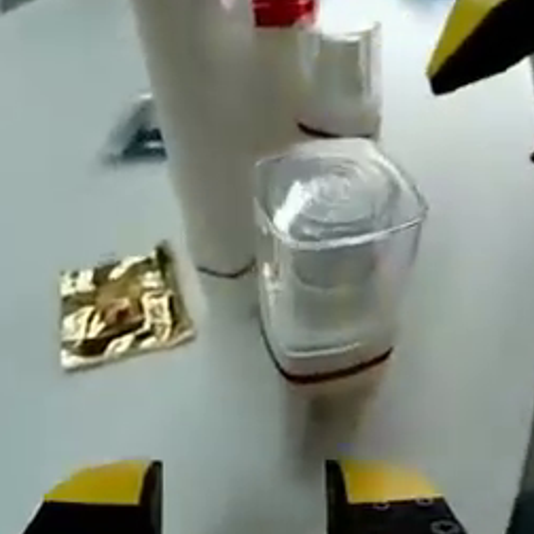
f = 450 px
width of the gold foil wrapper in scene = 6.1 cm
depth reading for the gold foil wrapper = 21.3 cm
